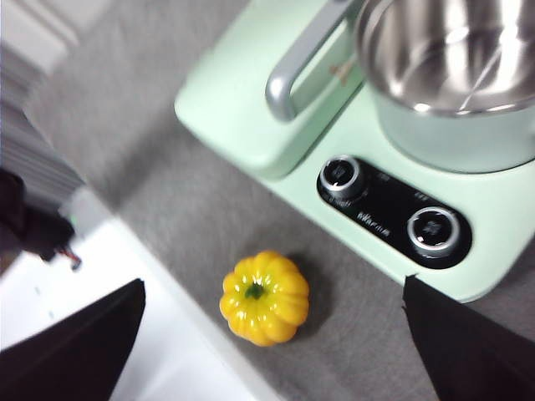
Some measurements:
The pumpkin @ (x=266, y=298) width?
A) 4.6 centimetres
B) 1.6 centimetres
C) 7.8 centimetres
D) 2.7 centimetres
C
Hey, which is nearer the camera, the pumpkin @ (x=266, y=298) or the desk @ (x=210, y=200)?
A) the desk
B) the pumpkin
B
